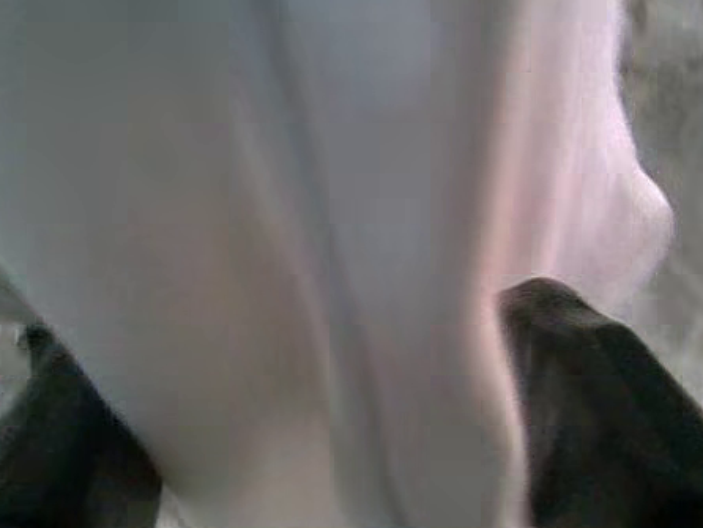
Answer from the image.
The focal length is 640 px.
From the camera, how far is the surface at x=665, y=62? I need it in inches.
Depth: 38.3 in.
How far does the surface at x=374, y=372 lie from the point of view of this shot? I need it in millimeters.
About 81 mm.
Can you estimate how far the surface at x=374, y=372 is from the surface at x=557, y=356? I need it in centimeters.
approx 2.2 cm
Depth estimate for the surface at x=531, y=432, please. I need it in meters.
Its depth is about 0.079 m.
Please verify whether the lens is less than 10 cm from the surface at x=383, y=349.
Yes
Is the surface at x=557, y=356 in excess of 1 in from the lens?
Yes
